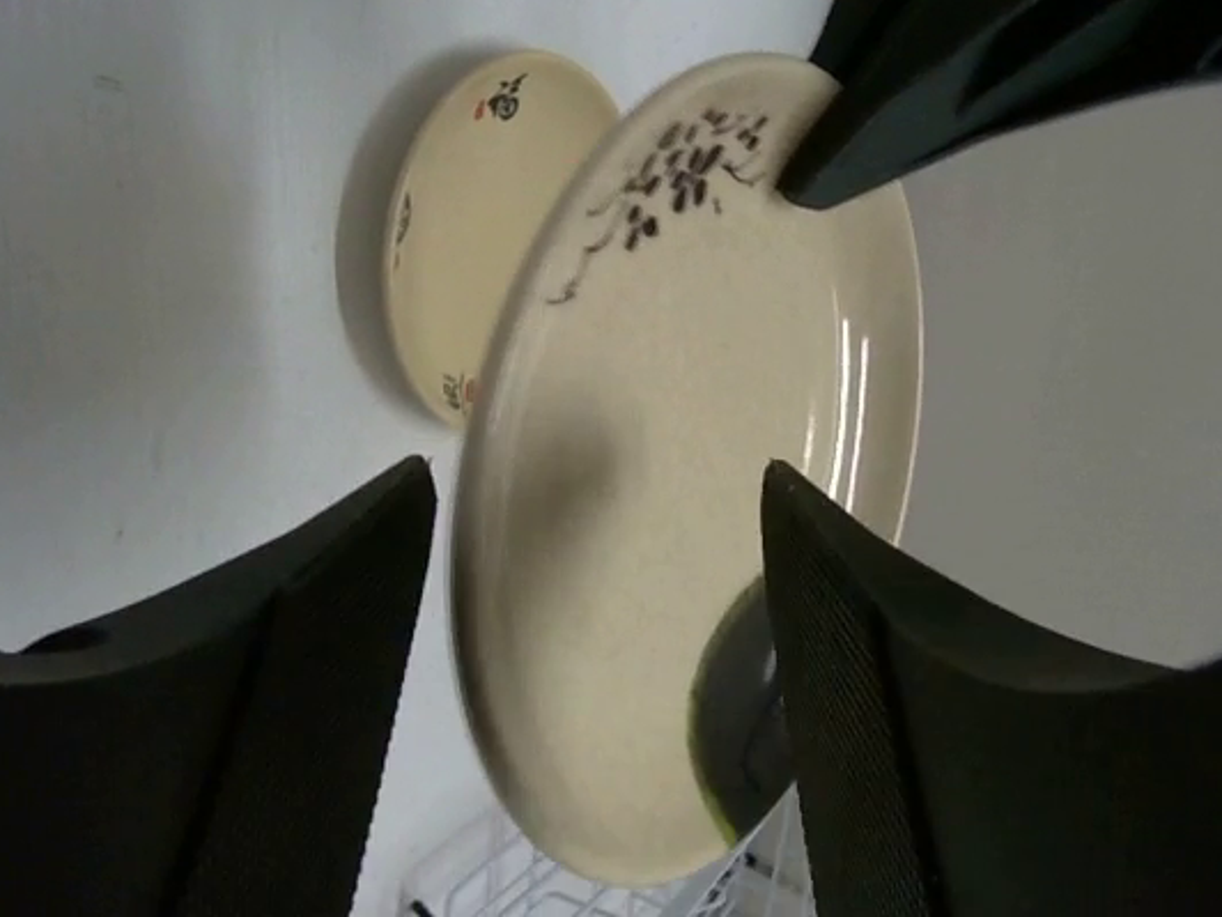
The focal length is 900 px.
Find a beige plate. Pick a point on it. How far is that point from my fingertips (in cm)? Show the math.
Where the fingertips would meet: at (596, 479), depth ≈ 14.9 cm
Beige plate: at (504, 141), depth ≈ 35.1 cm
Ahead = object depth - fingertip depth = 35.1 - 14.9 = 20.2 cm
Right of the fingertips ≈ -4.5 cm
Down from the fingertips ≈ -10.9 cm
Straight-line distance = √(ahead² + right² + down²) = √(20.2² + (-4.5)² + (-10.9)²) = 23.4 cm
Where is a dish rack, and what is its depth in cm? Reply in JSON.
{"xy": [488, 872], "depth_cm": 46.3}
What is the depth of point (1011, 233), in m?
0.593
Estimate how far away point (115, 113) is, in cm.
23.0
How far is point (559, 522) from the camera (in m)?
0.152
